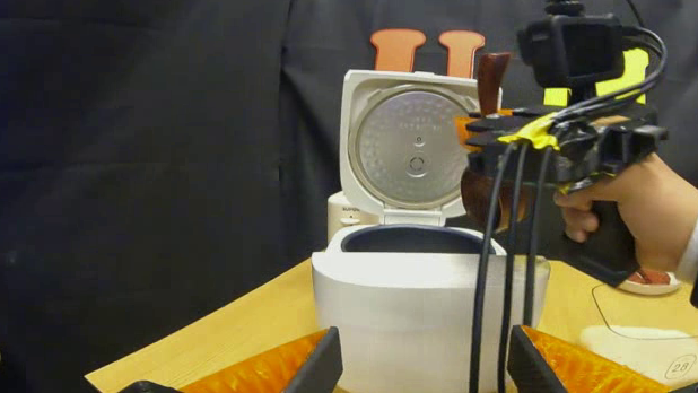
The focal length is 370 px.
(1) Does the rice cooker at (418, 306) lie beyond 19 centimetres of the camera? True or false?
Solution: true
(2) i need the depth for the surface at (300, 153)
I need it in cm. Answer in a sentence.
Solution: From where the picture was taken, the surface at (300, 153) is about 103.1 centimetres away.
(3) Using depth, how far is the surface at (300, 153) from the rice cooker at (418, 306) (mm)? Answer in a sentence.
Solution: Taking depth into account, the surface at (300, 153) and the rice cooker at (418, 306) are 820 millimetres apart.
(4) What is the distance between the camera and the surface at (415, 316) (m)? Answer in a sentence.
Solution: The distance between the lens and the surface at (415, 316) is 0.274 metres.
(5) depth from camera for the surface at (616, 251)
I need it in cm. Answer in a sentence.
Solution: The range from the camera to the surface at (616, 251) is 20.0 centimetres.
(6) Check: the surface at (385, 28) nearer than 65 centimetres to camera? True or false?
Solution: false
